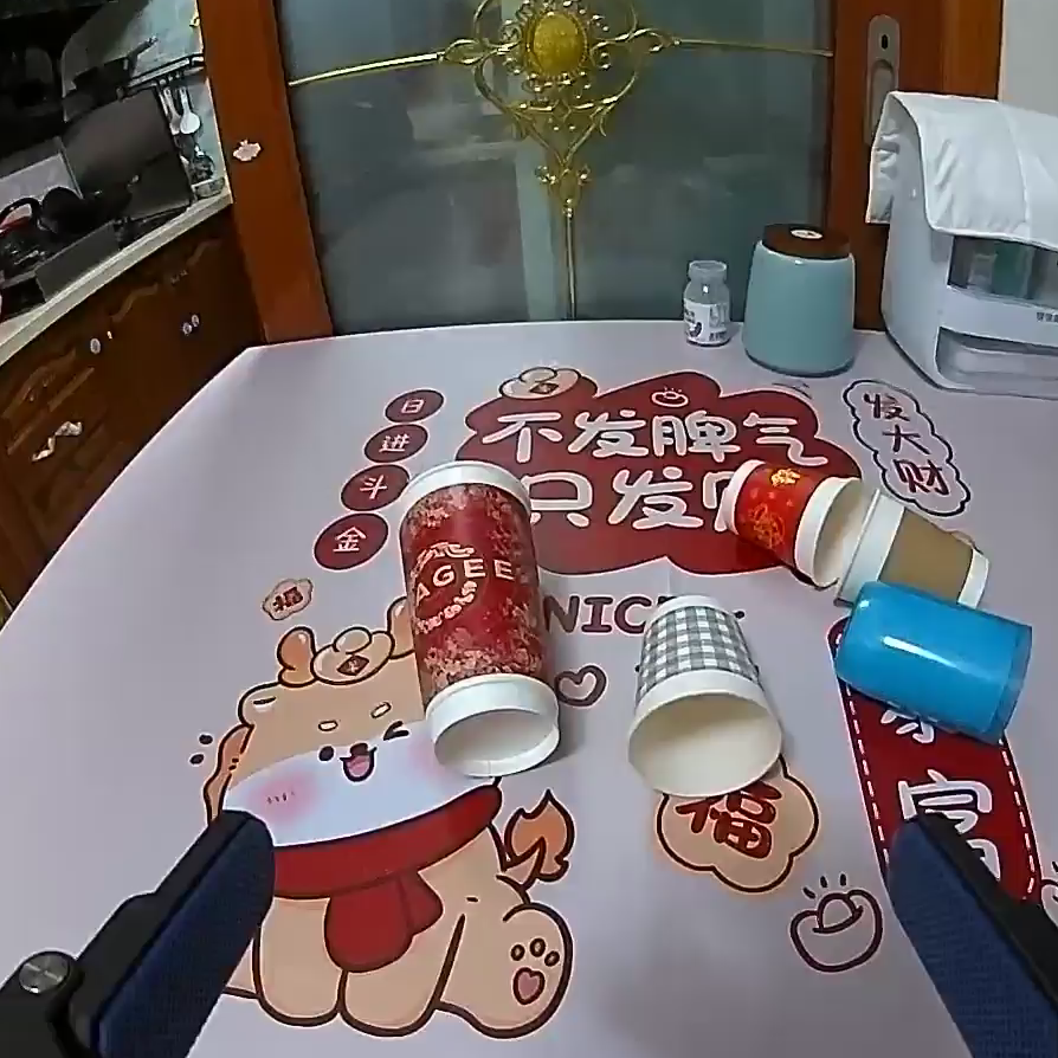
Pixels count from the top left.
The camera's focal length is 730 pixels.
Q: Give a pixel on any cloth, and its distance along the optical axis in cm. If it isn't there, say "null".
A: <1027, 182>, 46.8 centimeters
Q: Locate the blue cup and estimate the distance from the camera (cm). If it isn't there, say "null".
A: <934, 655>, 34.0 centimeters
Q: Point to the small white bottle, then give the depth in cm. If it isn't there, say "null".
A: <705, 303>, 69.1 centimeters
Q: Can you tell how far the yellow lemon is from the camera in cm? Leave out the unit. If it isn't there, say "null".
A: null
